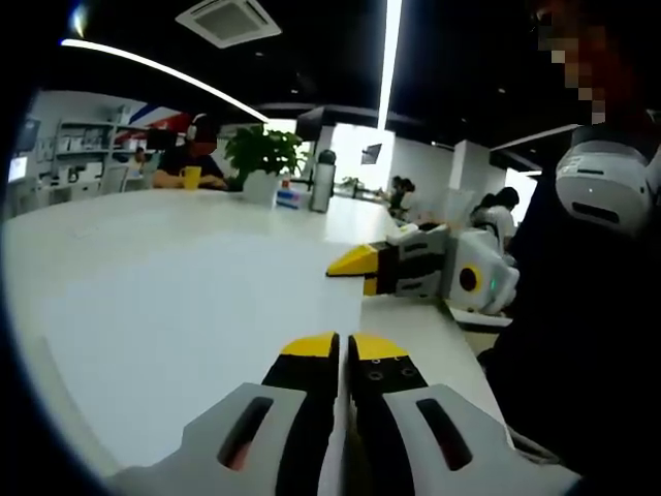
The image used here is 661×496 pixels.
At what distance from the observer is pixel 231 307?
14.6cm

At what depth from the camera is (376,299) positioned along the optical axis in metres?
0.239

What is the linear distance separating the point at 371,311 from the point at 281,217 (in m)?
0.454

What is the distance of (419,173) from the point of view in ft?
16.193

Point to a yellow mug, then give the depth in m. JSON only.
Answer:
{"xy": [193, 173], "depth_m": 0.894}

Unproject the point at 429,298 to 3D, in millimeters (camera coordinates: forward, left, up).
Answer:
(259, -115, -72)

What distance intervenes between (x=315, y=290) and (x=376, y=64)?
3.652 metres

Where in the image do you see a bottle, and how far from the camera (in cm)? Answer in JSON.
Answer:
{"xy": [324, 178], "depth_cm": 77.7}

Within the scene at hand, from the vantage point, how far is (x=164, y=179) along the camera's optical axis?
0.832 metres

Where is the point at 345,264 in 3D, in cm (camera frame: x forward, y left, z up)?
(19.9, -0.5, -2.0)

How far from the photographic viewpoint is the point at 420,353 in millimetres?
153

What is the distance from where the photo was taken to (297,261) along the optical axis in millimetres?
240

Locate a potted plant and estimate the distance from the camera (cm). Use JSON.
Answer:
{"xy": [263, 153], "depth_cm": 71.9}

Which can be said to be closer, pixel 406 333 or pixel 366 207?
pixel 406 333

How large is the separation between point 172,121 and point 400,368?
19.349 ft

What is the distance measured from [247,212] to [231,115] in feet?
20.273

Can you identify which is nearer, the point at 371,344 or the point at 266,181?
the point at 371,344

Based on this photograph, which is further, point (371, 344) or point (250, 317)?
point (250, 317)

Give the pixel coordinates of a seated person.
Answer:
[196, 145]

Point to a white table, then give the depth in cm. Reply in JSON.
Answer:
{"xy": [423, 326], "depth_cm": 19.5}

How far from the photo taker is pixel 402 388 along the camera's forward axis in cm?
6.3

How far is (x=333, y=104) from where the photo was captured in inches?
172.26
